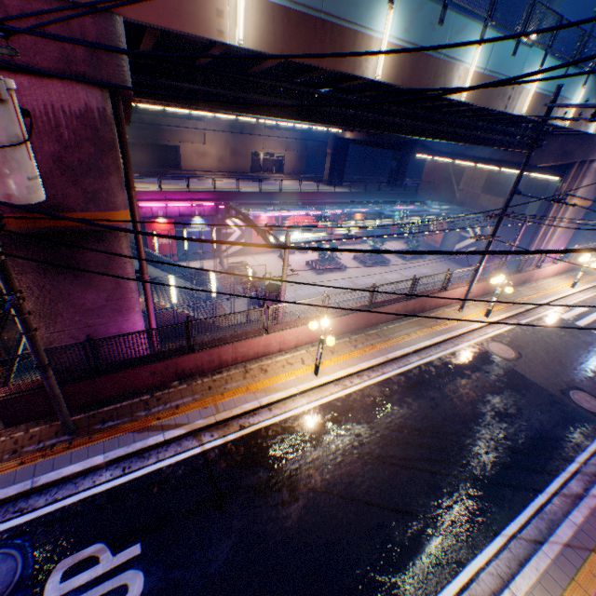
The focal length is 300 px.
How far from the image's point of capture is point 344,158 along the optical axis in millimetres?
45531

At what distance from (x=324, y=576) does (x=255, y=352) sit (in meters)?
6.39

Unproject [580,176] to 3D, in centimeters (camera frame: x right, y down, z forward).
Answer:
(2020, -869, 2130)

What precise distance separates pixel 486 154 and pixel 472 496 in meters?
27.9

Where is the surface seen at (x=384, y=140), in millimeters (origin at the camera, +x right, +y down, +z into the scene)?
(10135, -18572, 35062)

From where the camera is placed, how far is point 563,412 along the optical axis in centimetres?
1071

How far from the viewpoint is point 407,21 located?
1011 centimetres

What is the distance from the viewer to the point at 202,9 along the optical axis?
7.47m

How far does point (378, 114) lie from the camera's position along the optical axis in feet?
49.7

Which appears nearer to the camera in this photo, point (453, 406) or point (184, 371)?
point (184, 371)

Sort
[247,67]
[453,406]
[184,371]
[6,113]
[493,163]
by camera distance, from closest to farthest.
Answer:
[6,113] → [184,371] → [453,406] → [247,67] → [493,163]

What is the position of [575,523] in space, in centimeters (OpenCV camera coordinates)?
(676, 549, 724)

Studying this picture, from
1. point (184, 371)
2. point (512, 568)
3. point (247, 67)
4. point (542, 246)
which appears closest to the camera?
point (512, 568)

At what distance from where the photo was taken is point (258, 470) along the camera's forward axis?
25.4 feet

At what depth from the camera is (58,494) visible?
22.2ft

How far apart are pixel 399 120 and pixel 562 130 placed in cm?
1286

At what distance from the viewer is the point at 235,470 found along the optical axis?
25.2 feet

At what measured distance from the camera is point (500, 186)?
3444cm

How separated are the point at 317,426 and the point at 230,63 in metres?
13.2

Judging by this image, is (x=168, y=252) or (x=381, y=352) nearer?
(x=381, y=352)

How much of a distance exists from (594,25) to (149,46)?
22.3 metres

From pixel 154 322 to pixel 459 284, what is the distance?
50.6 feet

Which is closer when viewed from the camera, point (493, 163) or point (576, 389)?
point (576, 389)
